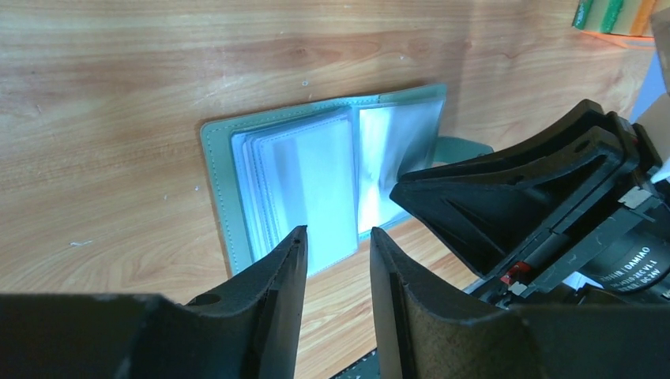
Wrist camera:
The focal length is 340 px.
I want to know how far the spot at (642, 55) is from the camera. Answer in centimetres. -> 43.9 centimetres.
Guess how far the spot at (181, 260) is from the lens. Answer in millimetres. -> 175 millimetres.
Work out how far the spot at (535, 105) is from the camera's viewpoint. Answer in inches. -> 12.9 inches.
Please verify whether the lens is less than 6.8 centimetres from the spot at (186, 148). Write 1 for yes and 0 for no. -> 0
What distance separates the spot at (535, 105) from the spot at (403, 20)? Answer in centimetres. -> 19.8 centimetres.
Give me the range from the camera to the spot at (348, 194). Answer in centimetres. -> 21.0 centimetres.
